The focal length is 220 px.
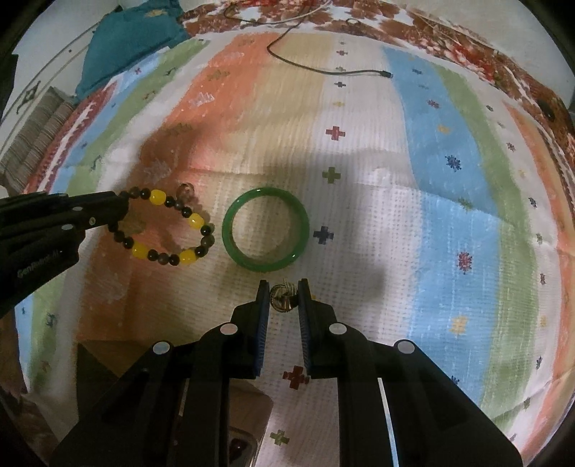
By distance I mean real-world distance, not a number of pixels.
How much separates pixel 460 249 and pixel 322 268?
0.444ft

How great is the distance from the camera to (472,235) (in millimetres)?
160

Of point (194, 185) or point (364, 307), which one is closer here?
point (364, 307)

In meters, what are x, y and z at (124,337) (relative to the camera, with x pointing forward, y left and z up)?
(0.150, 0.153, -0.097)

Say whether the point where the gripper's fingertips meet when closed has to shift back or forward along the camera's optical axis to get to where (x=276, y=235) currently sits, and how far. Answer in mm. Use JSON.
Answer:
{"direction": "forward", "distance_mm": 51}

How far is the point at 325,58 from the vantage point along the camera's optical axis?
276 millimetres

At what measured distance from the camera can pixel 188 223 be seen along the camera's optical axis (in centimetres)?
18.8

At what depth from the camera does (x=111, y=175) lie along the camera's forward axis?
0.22 metres

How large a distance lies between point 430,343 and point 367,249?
3.90 inches

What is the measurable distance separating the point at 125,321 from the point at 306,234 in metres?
0.19

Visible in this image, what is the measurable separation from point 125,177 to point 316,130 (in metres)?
0.23

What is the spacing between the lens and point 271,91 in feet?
0.81

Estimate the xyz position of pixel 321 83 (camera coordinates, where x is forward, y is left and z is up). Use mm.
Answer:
(248, -47, 207)

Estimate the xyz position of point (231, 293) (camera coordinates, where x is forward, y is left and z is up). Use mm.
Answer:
(166, 43, -46)

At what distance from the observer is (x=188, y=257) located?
0.561ft

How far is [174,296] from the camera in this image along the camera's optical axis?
16.5cm

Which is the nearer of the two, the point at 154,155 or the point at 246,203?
the point at 246,203

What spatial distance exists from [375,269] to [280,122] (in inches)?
7.10

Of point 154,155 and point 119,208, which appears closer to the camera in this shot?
point 119,208

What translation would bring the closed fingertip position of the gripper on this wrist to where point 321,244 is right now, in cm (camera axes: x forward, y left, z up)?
(4.4, -2.6, 2.9)

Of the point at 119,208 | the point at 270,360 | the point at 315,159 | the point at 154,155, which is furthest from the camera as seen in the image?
the point at 154,155

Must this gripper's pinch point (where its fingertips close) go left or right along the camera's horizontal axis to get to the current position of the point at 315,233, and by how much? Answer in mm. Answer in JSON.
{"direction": "right", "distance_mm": 22}

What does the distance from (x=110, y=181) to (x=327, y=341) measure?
301 mm

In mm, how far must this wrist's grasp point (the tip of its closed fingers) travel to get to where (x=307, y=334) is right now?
51

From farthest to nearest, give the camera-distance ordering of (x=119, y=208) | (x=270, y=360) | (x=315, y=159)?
1. (x=315, y=159)
2. (x=270, y=360)
3. (x=119, y=208)

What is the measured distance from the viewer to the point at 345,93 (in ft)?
0.78

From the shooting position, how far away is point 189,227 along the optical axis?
18.7 cm
